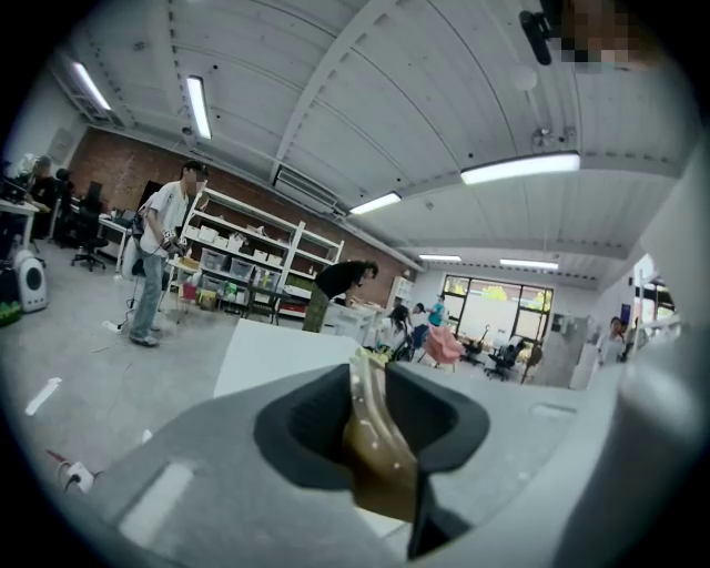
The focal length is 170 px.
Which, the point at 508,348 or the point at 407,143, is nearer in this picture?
the point at 407,143

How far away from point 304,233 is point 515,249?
454.3cm

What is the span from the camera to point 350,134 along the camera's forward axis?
1826mm

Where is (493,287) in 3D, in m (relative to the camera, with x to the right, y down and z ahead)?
(4.062, 0.124, 4.361)

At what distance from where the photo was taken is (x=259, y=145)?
218.1cm

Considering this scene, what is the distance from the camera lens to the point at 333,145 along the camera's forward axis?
2090 mm

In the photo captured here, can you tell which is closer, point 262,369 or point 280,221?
point 262,369

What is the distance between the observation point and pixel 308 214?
12.454ft

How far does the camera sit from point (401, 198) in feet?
7.948

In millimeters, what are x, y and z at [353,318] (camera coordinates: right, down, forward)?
(-101, 508, 2386)

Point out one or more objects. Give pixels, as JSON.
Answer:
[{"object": "container", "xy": [377, 445]}]

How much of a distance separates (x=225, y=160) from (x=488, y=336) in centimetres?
807.2

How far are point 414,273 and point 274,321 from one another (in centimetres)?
454.7

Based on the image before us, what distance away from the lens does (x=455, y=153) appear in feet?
5.323

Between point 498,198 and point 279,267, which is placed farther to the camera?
point 279,267

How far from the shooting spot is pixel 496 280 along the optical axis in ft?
14.170

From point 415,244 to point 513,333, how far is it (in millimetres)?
3863

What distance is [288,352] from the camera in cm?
55.5
